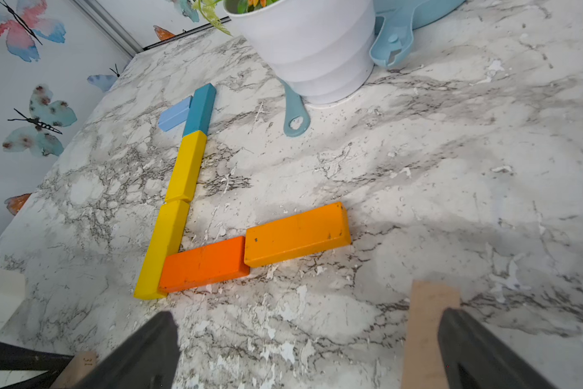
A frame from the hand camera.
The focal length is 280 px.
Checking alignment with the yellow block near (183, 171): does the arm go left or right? left
